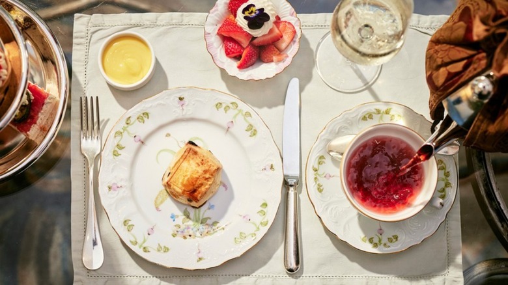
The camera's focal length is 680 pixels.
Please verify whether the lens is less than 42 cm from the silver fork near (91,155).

no

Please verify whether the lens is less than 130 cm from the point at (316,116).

yes

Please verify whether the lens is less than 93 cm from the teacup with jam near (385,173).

yes

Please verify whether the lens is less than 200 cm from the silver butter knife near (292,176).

yes

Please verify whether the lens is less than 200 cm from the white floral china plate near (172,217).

yes

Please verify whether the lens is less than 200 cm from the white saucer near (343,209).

yes

